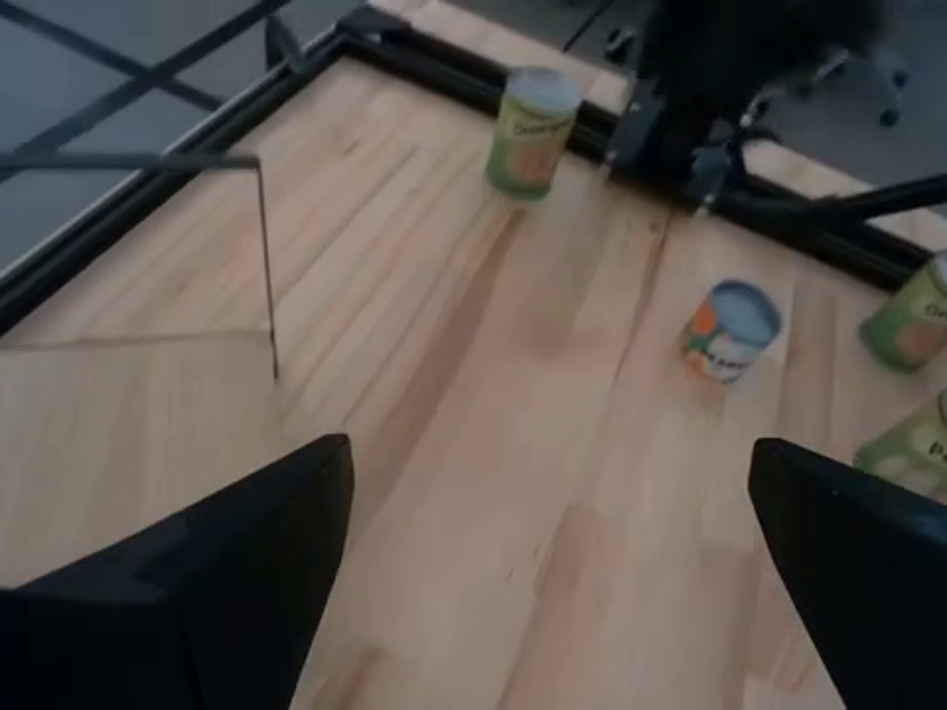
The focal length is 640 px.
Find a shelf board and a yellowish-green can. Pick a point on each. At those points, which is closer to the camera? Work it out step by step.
Shelf board: pixel (58, 426), depth: about 34.7 cm
Yellowish-green can: pixel (533, 135), depth: about 56.0 cm
Comparison: 34.7 < 56.0
Closer to the camera: shelf board
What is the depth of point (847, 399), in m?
0.558
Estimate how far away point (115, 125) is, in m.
1.770
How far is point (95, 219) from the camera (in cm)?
46.9
